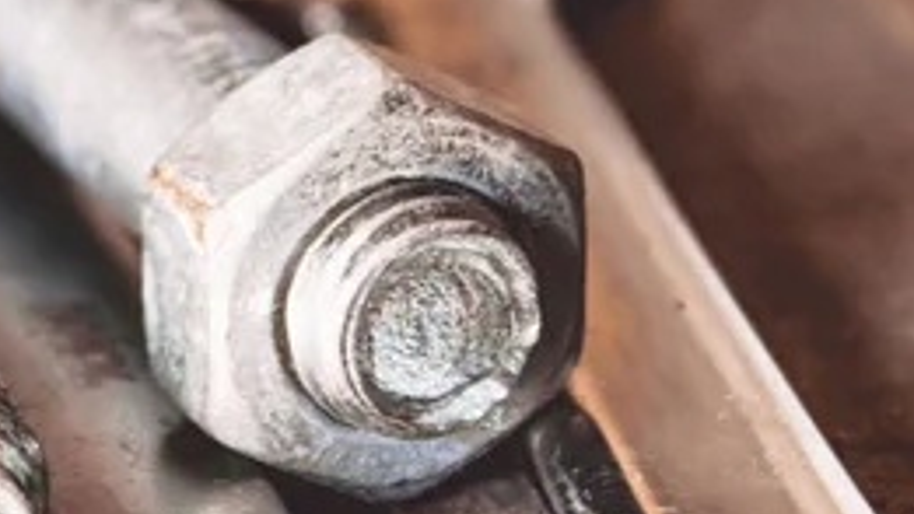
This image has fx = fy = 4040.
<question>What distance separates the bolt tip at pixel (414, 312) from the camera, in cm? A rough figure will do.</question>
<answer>Maybe 25 cm.</answer>
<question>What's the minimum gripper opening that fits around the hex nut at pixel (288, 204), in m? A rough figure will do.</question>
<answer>Just about 0.03 m.</answer>
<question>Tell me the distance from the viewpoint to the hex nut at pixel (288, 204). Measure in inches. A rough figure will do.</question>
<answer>About 10 in.</answer>
